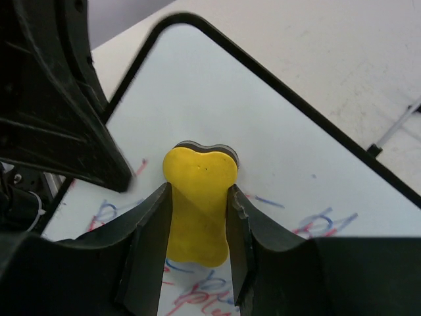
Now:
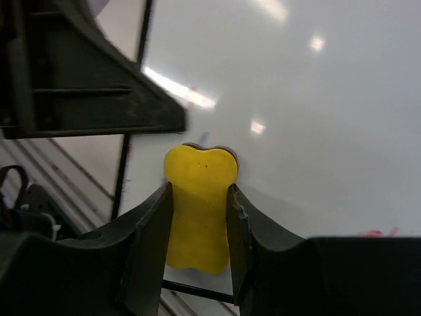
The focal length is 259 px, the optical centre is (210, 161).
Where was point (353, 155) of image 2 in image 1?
hidden
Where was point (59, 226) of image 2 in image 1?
[44, 211]
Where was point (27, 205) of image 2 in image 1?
[20, 176]
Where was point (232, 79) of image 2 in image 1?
hidden
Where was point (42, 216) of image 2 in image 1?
[32, 197]
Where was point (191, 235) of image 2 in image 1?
moved
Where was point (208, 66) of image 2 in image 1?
hidden
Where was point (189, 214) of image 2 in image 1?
moved
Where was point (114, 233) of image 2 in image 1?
on the gripper
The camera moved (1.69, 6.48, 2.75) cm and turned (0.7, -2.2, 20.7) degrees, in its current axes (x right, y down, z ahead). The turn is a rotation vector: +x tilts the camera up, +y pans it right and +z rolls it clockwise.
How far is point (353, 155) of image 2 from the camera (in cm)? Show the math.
Match in image 1: hidden, so can't triangulate
Depth ≈ 15.5 cm
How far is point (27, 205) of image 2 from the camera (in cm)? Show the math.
Match in image 1: (20, 176)
Lens distortion: small
With the camera's turn undone = (20, 176) rotated by (-0.7, 2.2, -20.7) degrees = (52, 242)
Parallax in y = 242 − 205 = 37 px
Pixels from centre = 242 − 161 = 81 px
Depth = (focal length × move down − pixels from centre × move ahead) / parallax = (259 × 6.48 − 81 × 2.75) / 37 = (1678.32 − 222.75) / 37 = 1455.57 / 37 = 39.3 cm
